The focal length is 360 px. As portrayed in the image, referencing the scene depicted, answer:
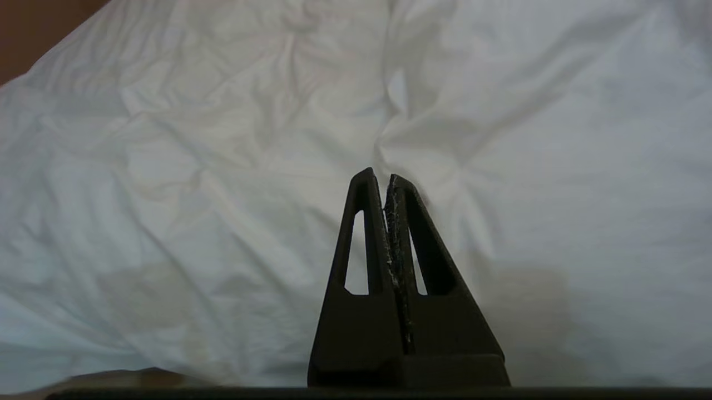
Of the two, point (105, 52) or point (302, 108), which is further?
point (105, 52)

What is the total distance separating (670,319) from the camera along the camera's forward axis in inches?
11.35

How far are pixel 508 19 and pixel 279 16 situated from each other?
0.603 m

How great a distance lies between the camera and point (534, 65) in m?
0.376

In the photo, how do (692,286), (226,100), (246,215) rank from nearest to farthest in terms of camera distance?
(692,286), (246,215), (226,100)

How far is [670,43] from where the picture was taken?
365 millimetres

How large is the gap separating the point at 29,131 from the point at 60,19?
191.9 centimetres

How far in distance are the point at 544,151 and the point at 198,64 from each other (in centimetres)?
71.6

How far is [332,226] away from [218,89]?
1.468 ft

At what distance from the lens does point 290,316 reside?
42.0cm

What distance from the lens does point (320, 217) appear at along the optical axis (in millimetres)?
401

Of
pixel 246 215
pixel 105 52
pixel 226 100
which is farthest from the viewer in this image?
pixel 105 52

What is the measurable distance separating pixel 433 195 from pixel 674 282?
8.34 inches

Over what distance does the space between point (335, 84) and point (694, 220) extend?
0.451 metres

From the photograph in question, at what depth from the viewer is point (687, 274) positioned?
0.956 feet

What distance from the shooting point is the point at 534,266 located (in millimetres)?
326

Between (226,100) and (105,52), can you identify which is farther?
(105,52)

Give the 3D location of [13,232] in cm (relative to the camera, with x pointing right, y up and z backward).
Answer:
(-52.9, -4.8, -54.5)

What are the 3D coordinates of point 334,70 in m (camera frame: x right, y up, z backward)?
(-0.038, 0.216, -0.588)

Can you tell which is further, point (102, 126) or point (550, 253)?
point (102, 126)

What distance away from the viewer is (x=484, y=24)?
39.5 cm

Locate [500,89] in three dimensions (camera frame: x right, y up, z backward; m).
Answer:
(0.150, 0.118, -0.376)

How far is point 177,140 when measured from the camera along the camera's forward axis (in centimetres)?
58.0
